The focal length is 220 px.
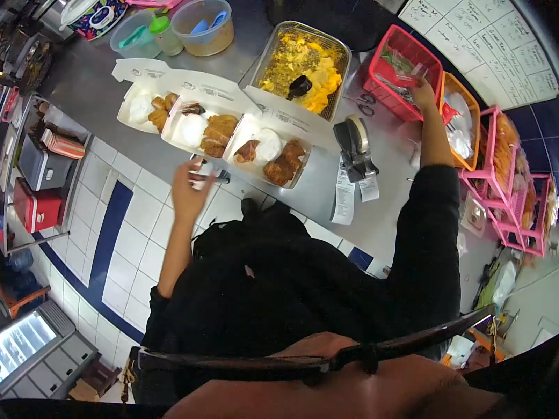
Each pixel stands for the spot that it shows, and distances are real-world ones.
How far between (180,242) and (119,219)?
4.625 ft

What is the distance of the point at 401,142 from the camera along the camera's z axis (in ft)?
2.076

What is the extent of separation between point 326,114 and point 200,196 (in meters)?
0.359

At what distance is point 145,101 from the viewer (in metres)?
0.445

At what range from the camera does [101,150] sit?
1.229 meters

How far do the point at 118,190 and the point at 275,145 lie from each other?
145.0 cm

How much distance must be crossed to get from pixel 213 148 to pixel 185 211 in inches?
7.66

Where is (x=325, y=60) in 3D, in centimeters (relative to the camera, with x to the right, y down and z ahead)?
(13.2, -39.6, 46.7)

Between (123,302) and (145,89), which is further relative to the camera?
(123,302)

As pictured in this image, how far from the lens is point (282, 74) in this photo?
1.582 feet

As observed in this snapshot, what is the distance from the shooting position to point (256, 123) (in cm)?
51.0

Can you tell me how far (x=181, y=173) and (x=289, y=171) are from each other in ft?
0.816

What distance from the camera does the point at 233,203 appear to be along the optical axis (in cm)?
135.7

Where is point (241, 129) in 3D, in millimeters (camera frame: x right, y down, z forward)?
(-93, -201, 510)

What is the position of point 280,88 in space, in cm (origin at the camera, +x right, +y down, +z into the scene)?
(0.7, -30.6, 48.5)

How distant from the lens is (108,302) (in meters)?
1.390

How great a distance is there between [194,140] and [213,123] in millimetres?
65

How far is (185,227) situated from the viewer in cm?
37.9

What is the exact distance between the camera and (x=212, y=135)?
1.554 ft
